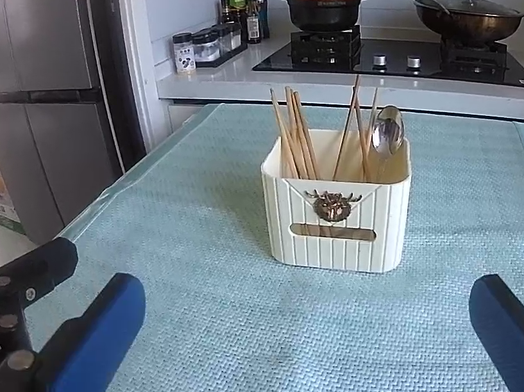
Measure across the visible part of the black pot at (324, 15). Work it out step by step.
Physical size ≈ 19.9 cm
Edge pixels: (290, 13), (358, 13)
Apparent size = 358 - 290 = 68 px
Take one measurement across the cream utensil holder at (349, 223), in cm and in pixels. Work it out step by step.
Physical size ≈ 15.5 cm
Edge pixels: (264, 194), (407, 206)
Apparent size = sqrt((407 - 264)^2 + (206 - 194)^2) = 144 px
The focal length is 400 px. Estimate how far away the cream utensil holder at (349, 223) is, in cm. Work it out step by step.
Distance from the camera = focal length * physical size / apparent size = 400 * 15.5 / 144 = 43.1 cm
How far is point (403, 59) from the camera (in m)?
1.062
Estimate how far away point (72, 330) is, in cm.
7.9
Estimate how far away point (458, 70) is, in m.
0.973
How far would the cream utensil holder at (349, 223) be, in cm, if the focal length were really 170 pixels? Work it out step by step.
Distance from the camera = focal length * physical size / apparent size = 170 * 15.5 / 144 = 18.3 cm
